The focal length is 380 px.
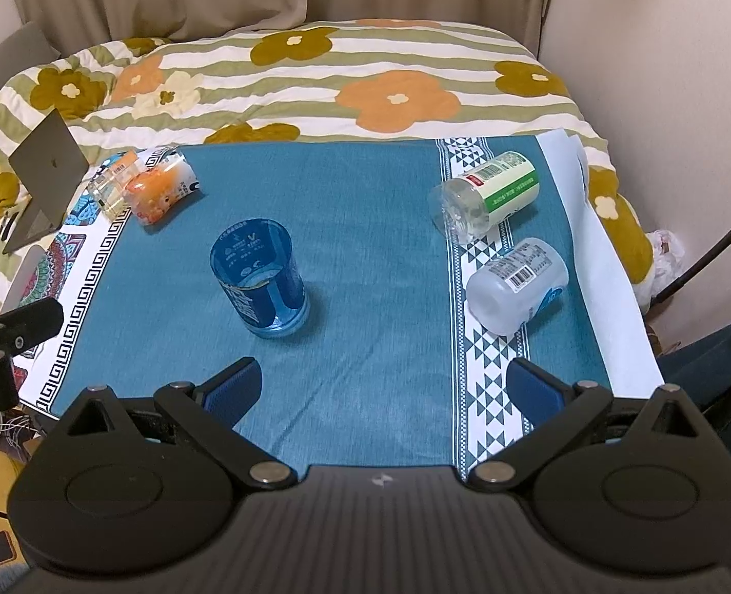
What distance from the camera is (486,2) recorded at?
3.576 feet

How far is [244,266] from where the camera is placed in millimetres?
317

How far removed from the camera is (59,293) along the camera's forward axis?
0.363m

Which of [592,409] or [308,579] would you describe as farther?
[592,409]

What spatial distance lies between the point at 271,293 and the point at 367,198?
0.603 feet

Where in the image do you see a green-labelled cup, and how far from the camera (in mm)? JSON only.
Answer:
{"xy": [485, 193], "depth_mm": 331}

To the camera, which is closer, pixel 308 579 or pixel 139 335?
pixel 308 579

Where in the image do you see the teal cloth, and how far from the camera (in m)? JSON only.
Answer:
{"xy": [365, 242], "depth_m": 0.381}

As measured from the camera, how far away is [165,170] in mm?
378

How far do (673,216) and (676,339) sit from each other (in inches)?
11.26

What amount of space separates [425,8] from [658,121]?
3.220 feet

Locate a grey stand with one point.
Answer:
[41,170]

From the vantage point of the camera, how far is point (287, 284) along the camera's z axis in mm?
289

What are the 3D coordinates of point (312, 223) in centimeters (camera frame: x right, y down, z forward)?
(-5.6, -7.7, 39.7)

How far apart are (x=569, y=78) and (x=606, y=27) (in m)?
0.280

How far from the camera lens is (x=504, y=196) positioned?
1.116 ft

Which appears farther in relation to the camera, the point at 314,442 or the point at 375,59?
the point at 375,59

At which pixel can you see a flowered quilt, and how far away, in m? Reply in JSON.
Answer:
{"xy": [375, 57], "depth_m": 0.915}

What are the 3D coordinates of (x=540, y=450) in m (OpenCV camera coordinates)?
(0.032, 0.029, 0.062)

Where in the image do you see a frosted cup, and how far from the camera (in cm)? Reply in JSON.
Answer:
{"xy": [519, 283], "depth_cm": 28.2}

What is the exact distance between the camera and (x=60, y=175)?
0.679 metres

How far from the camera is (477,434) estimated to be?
281mm

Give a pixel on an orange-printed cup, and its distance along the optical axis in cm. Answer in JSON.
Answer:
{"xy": [162, 193], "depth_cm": 38.1}
